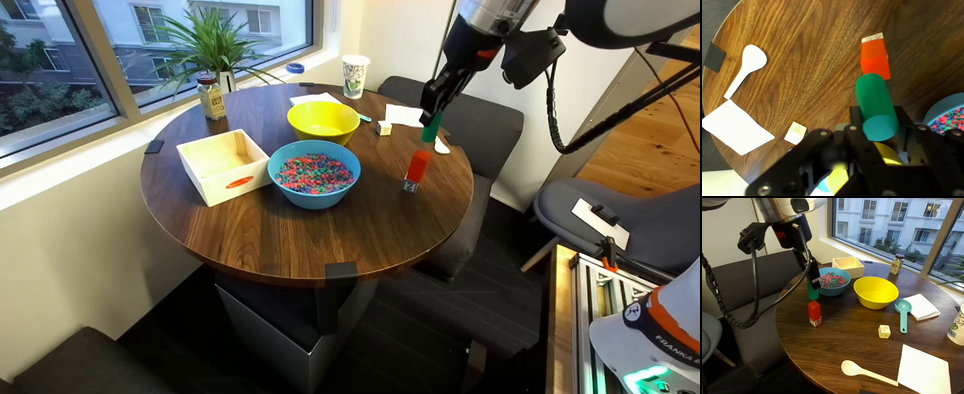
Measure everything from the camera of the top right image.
Operator: Camera-to-pixel x=711, y=29 range, in centimeters? Round it. Spell it out.
Robot: one hundred two centimetres
Operator: How far does the camera sit from pixel x=786, y=171, in centimeters? Round it. Spell it out.
Robot: nine centimetres
Operator: Find the real distance, not the image one, between pixel x=786, y=171 and the green block located at x=871, y=92. In centimeters, please. Round it. Spell it out.
Robot: nine centimetres
Operator: Verify: the green block located at x=871, y=92 has smaller depth from the camera than pixel x=909, y=83. (yes/no)
Robot: yes
Operator: In terms of depth, which comes first from the camera: pixel x=894, y=12 or pixel x=751, y=38?
Robot: pixel x=894, y=12
Operator: From the camera, how far is pixel x=949, y=28, in centimeters? Round it. Spell it out.
Robot: twenty-seven centimetres
Operator: What's the as-the-crow-flies distance from pixel x=949, y=28 to pixel x=751, y=38, in centimeters? Round it. Spell it out.
Robot: twenty-nine centimetres
